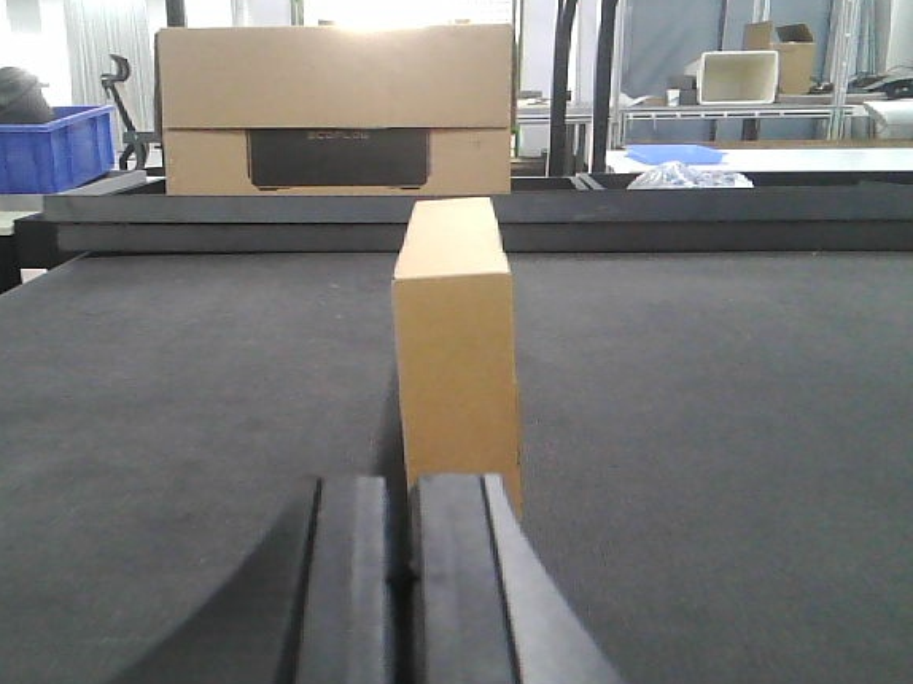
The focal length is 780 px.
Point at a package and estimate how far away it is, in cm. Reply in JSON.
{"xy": [452, 353], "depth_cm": 35.7}
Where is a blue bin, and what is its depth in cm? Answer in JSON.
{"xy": [15, 147], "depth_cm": 176.5}
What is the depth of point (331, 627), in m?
0.083
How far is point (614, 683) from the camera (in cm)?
7.9
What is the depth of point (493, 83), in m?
1.022
